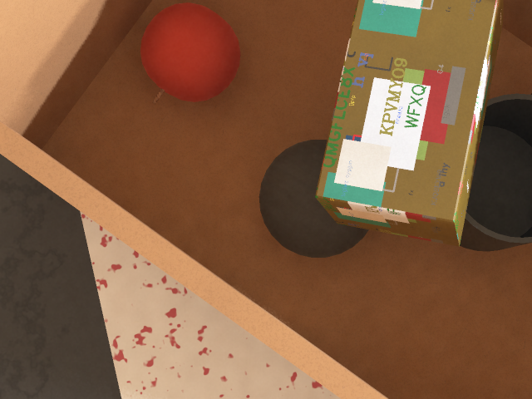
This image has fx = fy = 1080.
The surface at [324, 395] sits 26.6 in from the camera.
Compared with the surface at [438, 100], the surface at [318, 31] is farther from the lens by 7.0 in.
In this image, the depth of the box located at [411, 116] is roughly 20.5 in.
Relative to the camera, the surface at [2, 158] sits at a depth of 27.3 in.
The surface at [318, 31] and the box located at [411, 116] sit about 7.6 in from each other.
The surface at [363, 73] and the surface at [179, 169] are 7.6 in apart.
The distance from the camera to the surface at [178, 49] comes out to 24.9 in.
